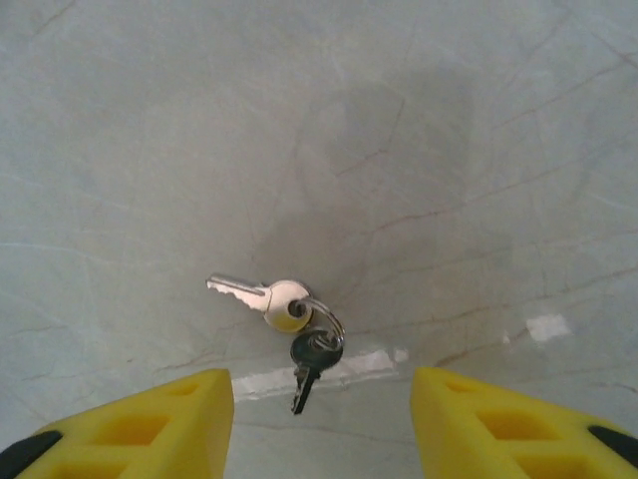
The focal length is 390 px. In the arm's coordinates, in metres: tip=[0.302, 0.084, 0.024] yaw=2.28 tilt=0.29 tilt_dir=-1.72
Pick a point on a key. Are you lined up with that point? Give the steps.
Key: at (244, 290)
Spot straight below the gripper: (328, 363)
Gap right in the picture ≈ -0.022 m
Gap up in the picture ≈ 0.019 m
Picture right, in the arm's axes = (cos(yaw), sin(yaw)) = (cos(2.28), sin(2.28)) = (-0.651, 0.759)
Picture up, in the arm's axes = (-sin(yaw), cos(yaw)) = (-0.759, -0.651)
Move = gap right × picture right + gap up × picture up = -0.022 × (-0.651, 0.759) + 0.019 × (-0.759, -0.651) = (0.000, -0.029) m
Goal = tip + move = (0.302, 0.084) + (0.000, -0.029) = (0.302, 0.055) m
Length of the move = √(0.000² + (-0.029)²) = 0.029 m
Lined up (within 0.02 m)? 0.029 ≥ 0.02, so no
